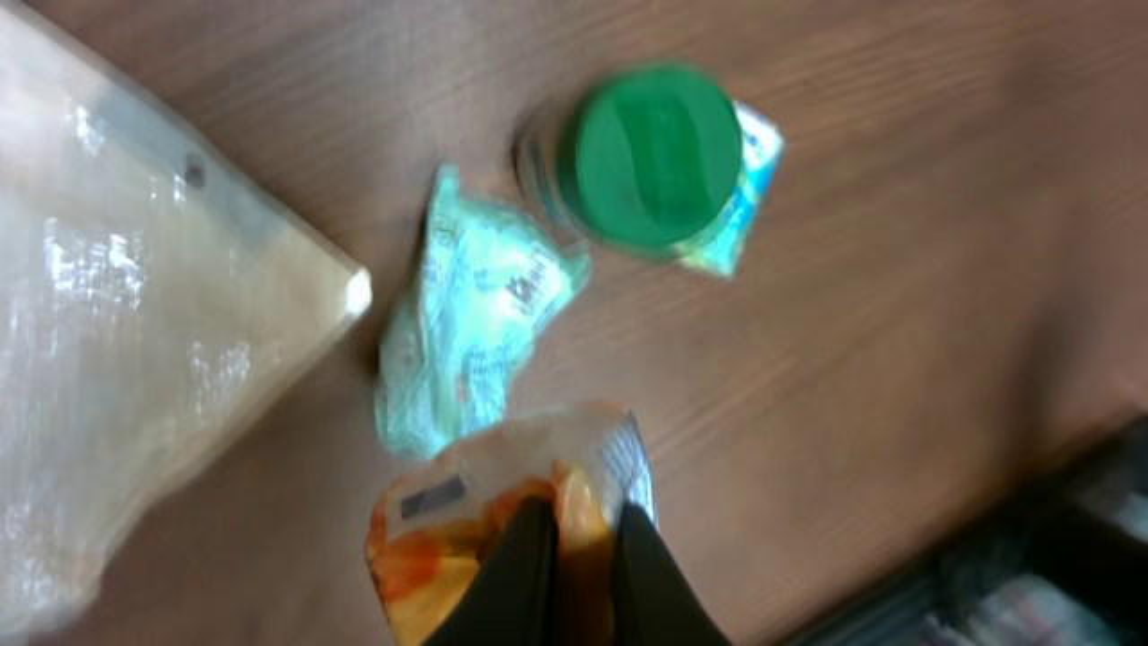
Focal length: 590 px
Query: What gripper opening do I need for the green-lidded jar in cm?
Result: 6.3
